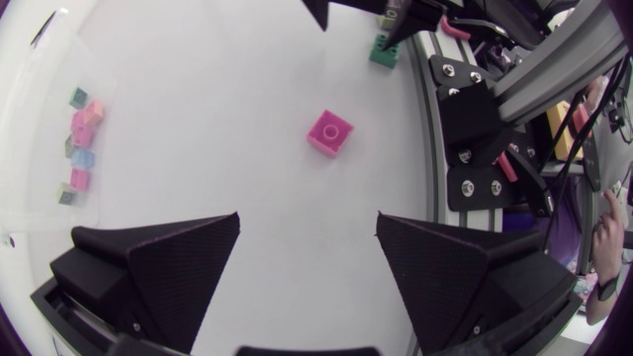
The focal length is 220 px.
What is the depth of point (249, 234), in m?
0.199
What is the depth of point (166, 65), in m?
0.246
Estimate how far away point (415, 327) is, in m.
0.061
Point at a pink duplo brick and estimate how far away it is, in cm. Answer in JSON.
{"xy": [330, 132], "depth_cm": 20.2}
